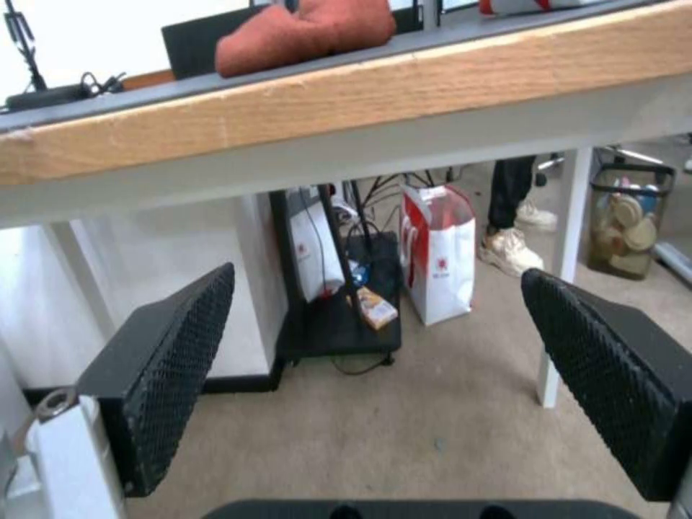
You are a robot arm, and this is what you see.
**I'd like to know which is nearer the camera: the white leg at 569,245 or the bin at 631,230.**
white leg

